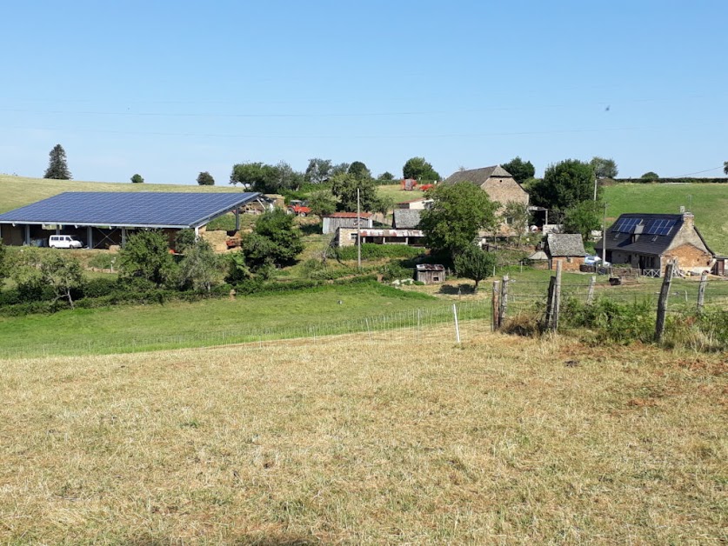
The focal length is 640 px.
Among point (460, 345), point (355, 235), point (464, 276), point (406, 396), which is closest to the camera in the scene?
point (406, 396)

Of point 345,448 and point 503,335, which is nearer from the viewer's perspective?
point 345,448

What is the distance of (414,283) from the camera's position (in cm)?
4616

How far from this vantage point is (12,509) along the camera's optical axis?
7641 mm

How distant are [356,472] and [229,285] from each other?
3442 centimetres

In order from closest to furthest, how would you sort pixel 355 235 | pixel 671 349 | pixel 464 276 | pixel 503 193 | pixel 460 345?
pixel 671 349 → pixel 460 345 → pixel 464 276 → pixel 355 235 → pixel 503 193

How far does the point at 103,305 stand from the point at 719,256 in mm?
46645

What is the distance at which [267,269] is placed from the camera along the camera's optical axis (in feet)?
151

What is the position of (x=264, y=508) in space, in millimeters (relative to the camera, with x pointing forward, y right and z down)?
(7531, -1160, 2753)

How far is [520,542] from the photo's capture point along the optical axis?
21.2 feet

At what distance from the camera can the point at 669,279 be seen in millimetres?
14953

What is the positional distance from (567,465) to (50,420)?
9.12 m

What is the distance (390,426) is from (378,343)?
31.9ft

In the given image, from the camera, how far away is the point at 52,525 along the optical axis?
7203 mm

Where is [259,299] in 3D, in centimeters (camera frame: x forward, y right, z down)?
(4059, -658, 167)

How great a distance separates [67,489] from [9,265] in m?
37.1

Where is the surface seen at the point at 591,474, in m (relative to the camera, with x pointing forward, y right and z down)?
(8.16, 2.88, 2.55)

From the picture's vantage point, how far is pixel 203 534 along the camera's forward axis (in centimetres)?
695

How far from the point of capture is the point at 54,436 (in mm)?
10680

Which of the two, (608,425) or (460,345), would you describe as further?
(460,345)

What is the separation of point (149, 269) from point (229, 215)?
17249mm

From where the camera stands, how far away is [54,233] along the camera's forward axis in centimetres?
6044
